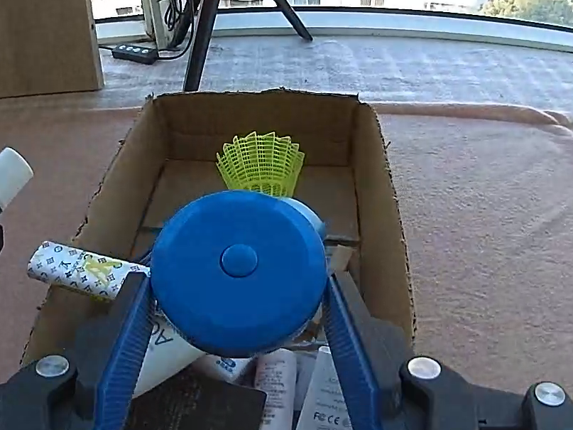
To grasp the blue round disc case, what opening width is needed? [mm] 48 millimetres
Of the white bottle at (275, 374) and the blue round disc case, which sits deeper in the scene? The white bottle
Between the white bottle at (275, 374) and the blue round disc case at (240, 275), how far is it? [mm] 108 millimetres
